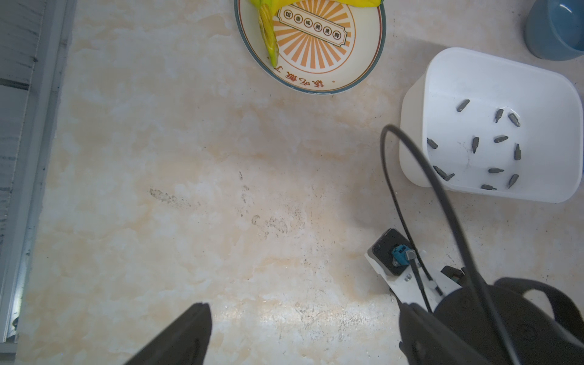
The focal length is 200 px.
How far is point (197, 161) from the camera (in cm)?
25.2
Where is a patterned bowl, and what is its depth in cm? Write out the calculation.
Location: (329, 34)
Edges: (247, 47), (382, 47)
Apparent size = 382 - 247 = 135 px
Real size ~ 19.0 cm
Depth = focal length * real size / apparent size = 200 * 19.0 / 135 = 28.1 cm
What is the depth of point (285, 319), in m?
0.260
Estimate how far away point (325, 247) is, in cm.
27.3
